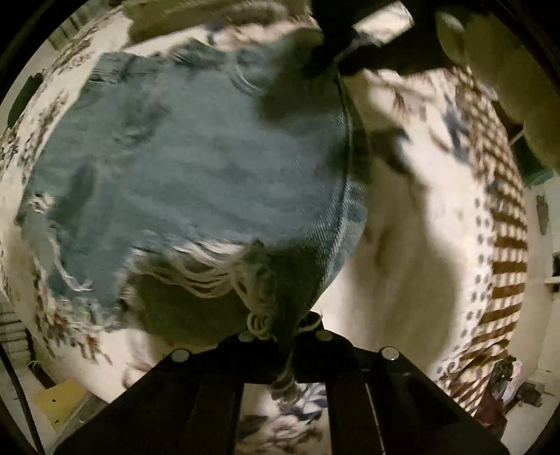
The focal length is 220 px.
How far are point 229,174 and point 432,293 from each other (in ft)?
0.51

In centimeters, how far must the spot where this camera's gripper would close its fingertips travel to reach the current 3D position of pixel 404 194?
10.8

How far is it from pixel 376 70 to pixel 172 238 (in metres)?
0.21

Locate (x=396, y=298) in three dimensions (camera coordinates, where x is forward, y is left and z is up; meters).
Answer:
(0.124, -0.075, -0.041)

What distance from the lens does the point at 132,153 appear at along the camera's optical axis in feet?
0.42

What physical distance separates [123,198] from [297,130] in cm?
13.0

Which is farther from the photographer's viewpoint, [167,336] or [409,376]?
[167,336]

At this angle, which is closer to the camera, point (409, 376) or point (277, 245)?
point (409, 376)

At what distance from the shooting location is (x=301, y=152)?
12.1 cm

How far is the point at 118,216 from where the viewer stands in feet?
0.39

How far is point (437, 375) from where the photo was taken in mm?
112

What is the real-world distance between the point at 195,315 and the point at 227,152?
10.1 cm

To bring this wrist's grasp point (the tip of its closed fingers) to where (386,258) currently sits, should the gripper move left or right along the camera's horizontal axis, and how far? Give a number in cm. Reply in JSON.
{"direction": "right", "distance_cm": 6.9}

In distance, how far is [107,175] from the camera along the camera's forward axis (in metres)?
0.12

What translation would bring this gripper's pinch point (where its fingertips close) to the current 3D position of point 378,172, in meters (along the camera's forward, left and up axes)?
(0.005, -0.068, 0.081)

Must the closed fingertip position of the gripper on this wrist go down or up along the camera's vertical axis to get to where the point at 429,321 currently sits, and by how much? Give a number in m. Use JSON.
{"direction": "down", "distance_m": 0.025}

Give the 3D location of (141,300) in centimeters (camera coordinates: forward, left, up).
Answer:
(11.7, 9.4, -4.2)

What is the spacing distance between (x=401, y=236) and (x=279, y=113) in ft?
0.38

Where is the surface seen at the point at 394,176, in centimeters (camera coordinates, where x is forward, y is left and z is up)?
(13.5, -8.1, 4.3)

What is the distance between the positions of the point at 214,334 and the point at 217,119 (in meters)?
0.14

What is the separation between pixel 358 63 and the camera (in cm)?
13.2

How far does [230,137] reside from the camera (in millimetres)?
123

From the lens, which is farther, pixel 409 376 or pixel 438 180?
pixel 438 180

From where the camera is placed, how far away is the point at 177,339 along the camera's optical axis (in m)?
0.11

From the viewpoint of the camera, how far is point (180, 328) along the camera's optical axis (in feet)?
0.38
